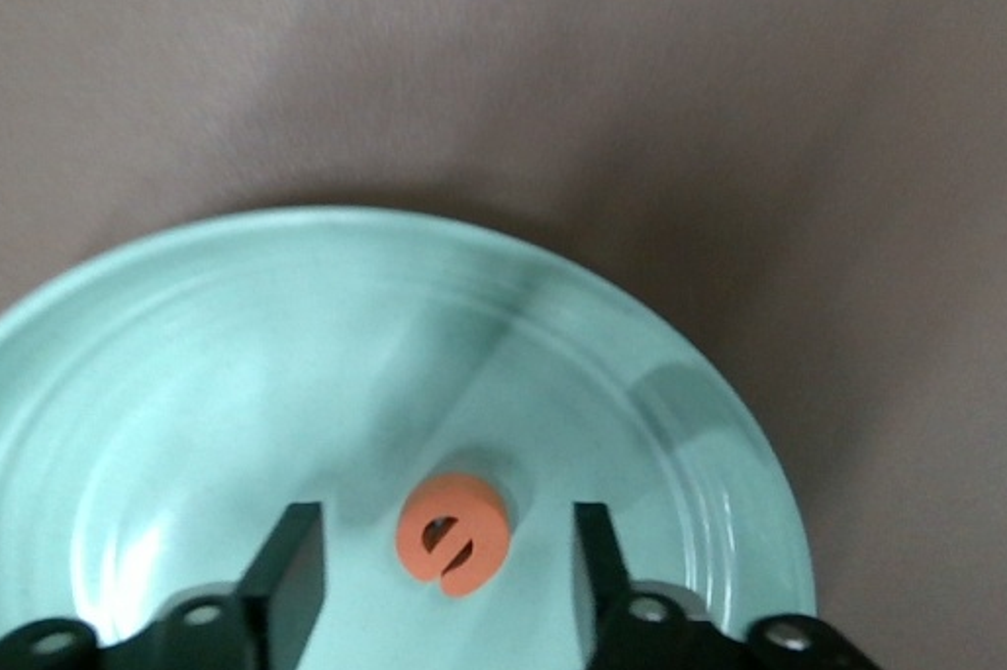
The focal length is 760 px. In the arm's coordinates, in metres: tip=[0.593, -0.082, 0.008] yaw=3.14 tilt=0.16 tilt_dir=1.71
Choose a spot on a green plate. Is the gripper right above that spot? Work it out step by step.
Green plate: pixel (98, 465)
Going straight down, the gripper lands at: (447, 529)
Error right in the picture ≈ -0.076 m
Error up in the picture ≈ 0.015 m
Picture right, in the arm's axes = (cos(yaw), sin(yaw)) = (cos(3.14), sin(3.14)) = (-1.000, 0.002)
Picture up, in the arm's axes = (-sin(yaw), cos(yaw)) = (-0.002, -1.000)
Move = error right × picture right + error up × picture up = -0.076 × (-1.000, 0.002) + 0.015 × (-0.002, -1.000) = (0.076, -0.015) m
Goal = tip + move = (0.593, -0.082) + (0.076, -0.015) = (0.669, -0.097) m
Distance to move = √(0.076² + (-0.015)²) = 0.077 m
Lined up (within 0.02 m)? 0.077 ≥ 0.02, so no
